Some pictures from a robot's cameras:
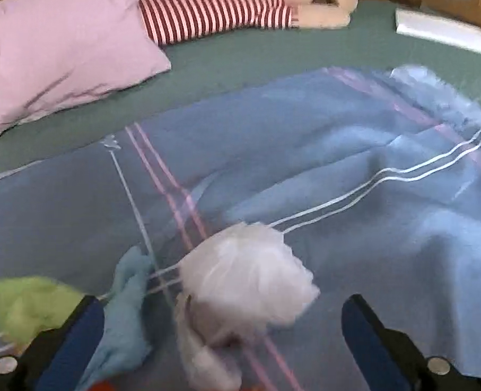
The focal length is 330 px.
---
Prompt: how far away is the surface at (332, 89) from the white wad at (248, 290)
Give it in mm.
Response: approximately 380 mm

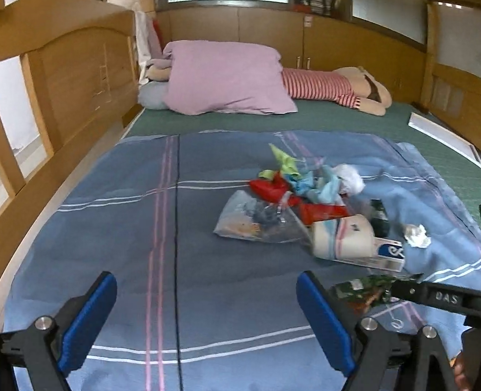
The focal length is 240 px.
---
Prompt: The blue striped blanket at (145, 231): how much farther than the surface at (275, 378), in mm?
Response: approximately 160 mm

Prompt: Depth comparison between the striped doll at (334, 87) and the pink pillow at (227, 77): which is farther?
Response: the striped doll

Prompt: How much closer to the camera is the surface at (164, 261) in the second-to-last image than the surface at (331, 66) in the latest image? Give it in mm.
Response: 1042 mm

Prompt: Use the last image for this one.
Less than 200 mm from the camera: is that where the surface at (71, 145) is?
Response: no

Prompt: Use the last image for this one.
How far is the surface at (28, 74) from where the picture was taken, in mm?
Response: approximately 275 mm

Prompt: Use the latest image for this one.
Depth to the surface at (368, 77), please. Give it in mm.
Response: approximately 1033 mm

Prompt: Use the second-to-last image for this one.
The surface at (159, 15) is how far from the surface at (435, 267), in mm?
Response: approximately 759 mm

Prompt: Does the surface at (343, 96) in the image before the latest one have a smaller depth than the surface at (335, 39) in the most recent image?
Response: yes

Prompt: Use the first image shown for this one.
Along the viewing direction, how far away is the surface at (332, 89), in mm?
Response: approximately 450 mm

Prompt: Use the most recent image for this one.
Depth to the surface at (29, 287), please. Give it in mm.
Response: approximately 244 mm

